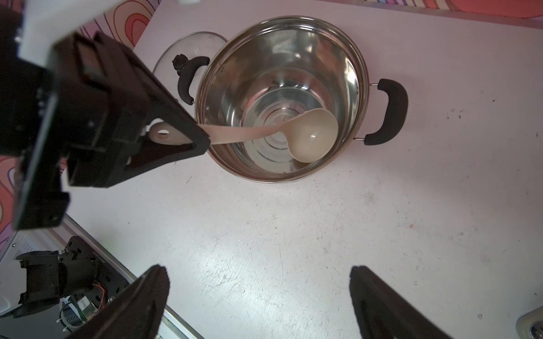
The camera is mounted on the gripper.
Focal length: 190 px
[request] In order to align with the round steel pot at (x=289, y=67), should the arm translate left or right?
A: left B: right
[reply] B: right
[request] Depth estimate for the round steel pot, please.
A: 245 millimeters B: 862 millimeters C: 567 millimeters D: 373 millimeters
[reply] D: 373 millimeters
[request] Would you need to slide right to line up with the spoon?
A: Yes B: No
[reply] A: Yes
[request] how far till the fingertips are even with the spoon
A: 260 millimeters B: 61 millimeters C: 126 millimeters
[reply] A: 260 millimeters
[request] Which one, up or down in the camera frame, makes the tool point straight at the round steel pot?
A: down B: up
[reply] B: up
